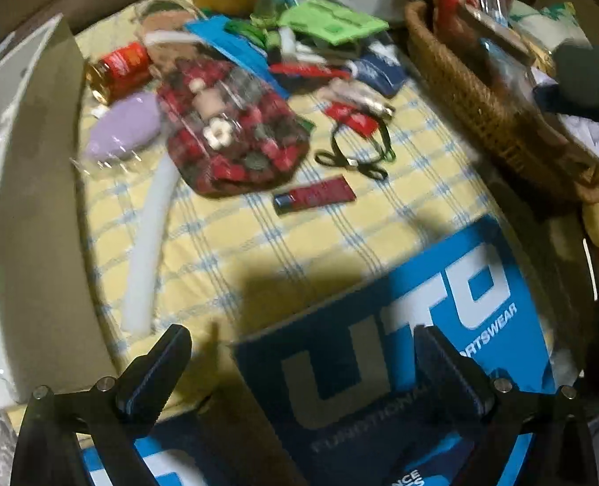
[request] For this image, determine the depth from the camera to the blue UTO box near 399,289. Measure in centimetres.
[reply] 12.2
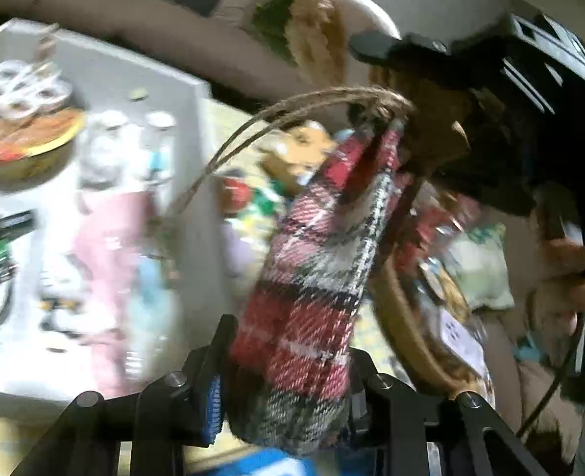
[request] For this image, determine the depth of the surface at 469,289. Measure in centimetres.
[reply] 112.7
